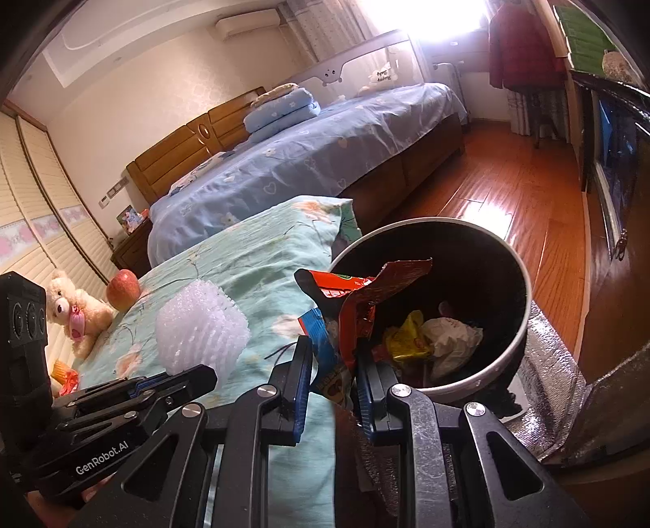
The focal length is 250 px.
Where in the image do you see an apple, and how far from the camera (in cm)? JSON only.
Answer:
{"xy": [123, 289], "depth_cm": 39.6}

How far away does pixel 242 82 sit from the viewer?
2.102 meters

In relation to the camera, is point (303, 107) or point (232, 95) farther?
point (232, 95)

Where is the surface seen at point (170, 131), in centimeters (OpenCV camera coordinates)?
(-165.0, -151.8, 185.2)

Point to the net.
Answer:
(200, 333)

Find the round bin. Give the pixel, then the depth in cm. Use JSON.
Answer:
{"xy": [524, 325], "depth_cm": 13.9}

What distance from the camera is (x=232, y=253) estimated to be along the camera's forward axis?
36.0 cm

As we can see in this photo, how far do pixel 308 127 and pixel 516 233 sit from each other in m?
0.878

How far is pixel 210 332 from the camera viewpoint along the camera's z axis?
14.2 centimetres

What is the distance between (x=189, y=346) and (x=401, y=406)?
129 millimetres

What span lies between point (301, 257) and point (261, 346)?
12.2 cm

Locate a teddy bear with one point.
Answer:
(77, 313)

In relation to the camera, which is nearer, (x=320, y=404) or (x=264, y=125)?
(x=320, y=404)

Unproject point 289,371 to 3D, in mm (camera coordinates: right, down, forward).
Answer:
(-15, 36, 91)

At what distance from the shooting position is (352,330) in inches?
4.02

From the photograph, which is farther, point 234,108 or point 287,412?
point 234,108

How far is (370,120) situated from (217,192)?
0.628m

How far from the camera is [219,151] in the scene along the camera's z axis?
2.199 meters

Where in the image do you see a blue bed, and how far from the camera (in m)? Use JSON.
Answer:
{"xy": [317, 159], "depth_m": 0.717}

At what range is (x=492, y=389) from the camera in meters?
0.155

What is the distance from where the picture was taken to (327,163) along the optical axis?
2.432ft

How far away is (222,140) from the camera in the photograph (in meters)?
2.187
